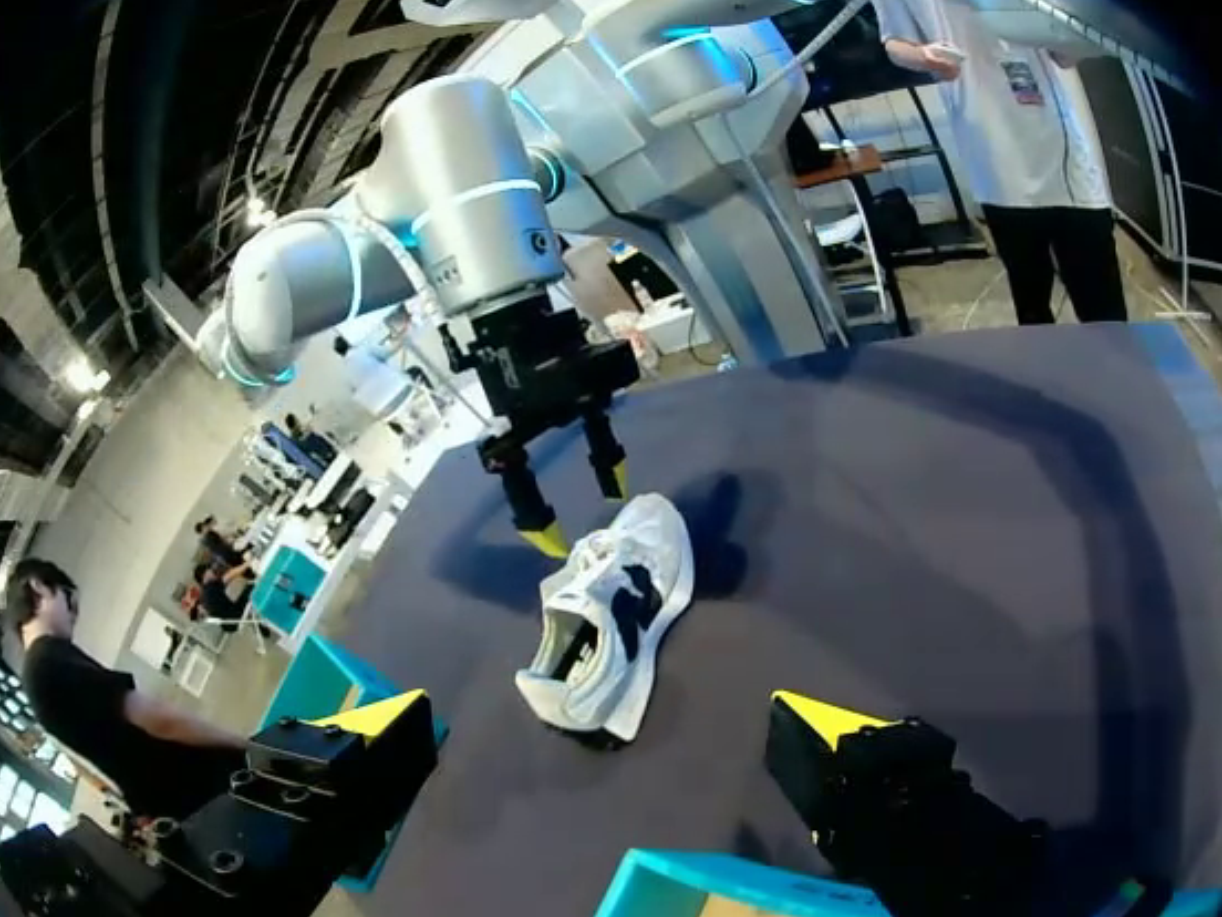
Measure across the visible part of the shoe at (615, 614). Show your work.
Real size ≈ 13.2 cm
Endpoints: (541, 584), (662, 633)
Apparent size = √((662 - 541)² + (633 - 584)²) = 131 px
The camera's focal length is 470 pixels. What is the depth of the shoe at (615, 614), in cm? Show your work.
Distance from the camera = focal length · real size / apparent size = 470 · 13.2 / 131 = 47.4 cm
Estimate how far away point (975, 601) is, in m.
0.30
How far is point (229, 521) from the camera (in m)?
5.06
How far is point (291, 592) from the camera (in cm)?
138.8
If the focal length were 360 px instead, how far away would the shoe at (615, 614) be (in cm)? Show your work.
Distance from the camera = focal length · real size / apparent size = 360 · 13.2 / 131 = 36.3 cm
